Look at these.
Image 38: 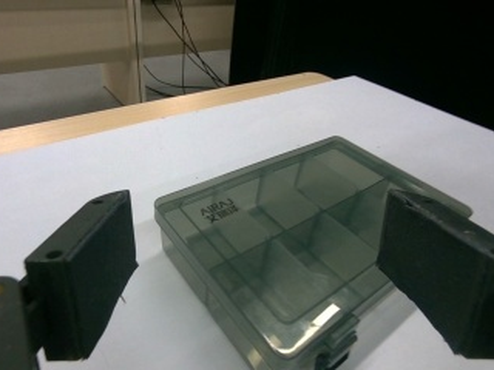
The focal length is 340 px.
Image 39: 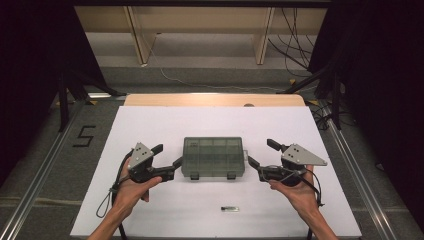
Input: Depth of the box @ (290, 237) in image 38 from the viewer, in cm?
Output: Looking through the camera, the box @ (290, 237) in image 38 is about 23.5 cm away.
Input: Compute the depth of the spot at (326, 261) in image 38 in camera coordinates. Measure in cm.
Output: From the look of it, the spot at (326, 261) in image 38 is 24.8 cm from the camera.
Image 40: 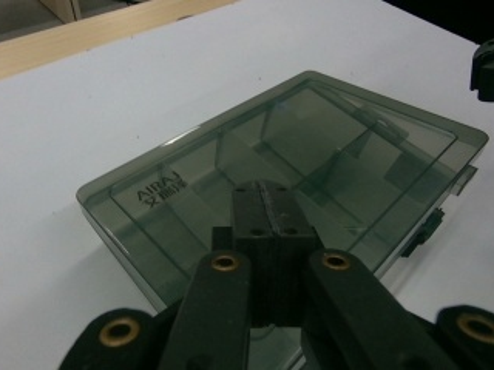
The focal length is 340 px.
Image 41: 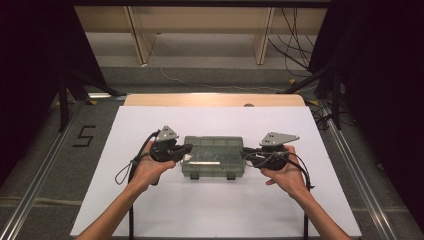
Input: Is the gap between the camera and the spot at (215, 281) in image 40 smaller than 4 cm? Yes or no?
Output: no
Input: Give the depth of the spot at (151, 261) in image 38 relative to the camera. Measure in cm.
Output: In camera coordinates, the spot at (151, 261) in image 38 has a depth of 24.1 cm.
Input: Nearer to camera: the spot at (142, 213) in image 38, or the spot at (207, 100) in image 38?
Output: Checking the spot at (142, 213) in image 38 against the spot at (207, 100) in image 38, the one with less depth is the spot at (142, 213) in image 38.
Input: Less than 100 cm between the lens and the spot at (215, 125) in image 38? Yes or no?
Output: yes
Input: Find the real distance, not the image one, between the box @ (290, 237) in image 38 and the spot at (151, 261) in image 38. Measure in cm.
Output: A string stretched from the box @ (290, 237) in image 38 to the spot at (151, 261) in image 38 would measure 10.2 cm.
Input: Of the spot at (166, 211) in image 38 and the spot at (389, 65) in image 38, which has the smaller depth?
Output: The nearer to the camera, of the spot at (166, 211) in image 38 and the spot at (389, 65) in image 38, is the spot at (166, 211) in image 38.
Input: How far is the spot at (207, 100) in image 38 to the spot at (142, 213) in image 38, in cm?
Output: The actual distance between the spot at (207, 100) in image 38 and the spot at (142, 213) in image 38 is close to 29.1 cm.
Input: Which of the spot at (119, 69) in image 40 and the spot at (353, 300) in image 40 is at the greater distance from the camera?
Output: Of the spot at (119, 69) in image 40 and the spot at (353, 300) in image 40, the one farther from the camera is the spot at (119, 69) in image 40.
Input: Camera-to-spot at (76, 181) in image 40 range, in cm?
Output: Seen from the camera, the spot at (76, 181) in image 40 lies at a depth of 30.3 cm.
